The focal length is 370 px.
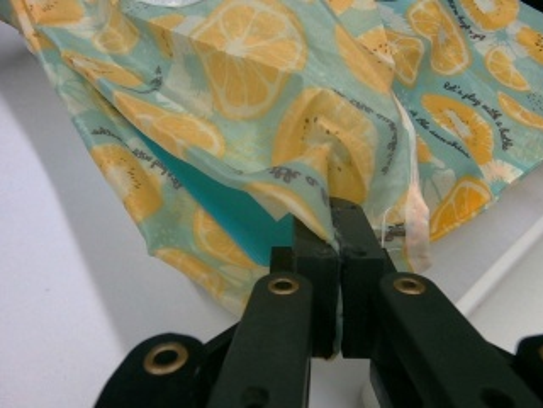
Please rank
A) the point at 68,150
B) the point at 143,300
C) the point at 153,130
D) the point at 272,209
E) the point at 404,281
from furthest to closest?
the point at 68,150
the point at 143,300
the point at 153,130
the point at 272,209
the point at 404,281

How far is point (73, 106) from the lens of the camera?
165 mm

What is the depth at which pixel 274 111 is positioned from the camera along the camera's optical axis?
0.118 metres

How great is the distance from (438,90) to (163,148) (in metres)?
0.153

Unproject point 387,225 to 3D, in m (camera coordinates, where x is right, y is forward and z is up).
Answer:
(0.034, 0.107, -0.006)

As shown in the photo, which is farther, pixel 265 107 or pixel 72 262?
pixel 72 262

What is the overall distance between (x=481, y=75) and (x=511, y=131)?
3.8cm

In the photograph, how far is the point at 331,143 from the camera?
0.106 m

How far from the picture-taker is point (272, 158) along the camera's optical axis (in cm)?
12.0

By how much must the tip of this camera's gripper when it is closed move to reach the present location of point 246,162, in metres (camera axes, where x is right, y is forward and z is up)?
(-0.023, 0.010, 0.020)

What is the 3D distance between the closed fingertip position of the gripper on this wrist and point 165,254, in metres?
0.061

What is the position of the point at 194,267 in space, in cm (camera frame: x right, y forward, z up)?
(-2.8, 13.7, -2.3)

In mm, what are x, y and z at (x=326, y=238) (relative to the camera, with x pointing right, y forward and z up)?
(13, 86, -8)

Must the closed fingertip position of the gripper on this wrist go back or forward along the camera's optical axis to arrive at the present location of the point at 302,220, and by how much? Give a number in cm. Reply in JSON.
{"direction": "back", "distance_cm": 2.1}

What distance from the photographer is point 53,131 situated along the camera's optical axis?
0.226m

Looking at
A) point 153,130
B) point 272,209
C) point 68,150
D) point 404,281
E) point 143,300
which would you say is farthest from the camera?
point 68,150

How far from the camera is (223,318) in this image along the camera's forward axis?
156 millimetres

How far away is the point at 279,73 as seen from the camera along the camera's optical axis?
0.115 metres

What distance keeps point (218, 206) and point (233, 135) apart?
0.026m

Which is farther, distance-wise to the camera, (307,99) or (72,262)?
(72,262)

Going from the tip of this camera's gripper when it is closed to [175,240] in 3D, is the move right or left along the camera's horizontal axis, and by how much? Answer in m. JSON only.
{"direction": "left", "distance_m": 0.050}

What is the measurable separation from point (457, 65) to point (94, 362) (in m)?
0.232

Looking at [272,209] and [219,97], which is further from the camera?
[219,97]

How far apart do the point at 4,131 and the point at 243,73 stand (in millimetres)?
180

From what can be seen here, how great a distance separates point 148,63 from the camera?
0.158 m

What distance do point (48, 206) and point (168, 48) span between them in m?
0.105

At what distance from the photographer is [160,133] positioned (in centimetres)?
12.8
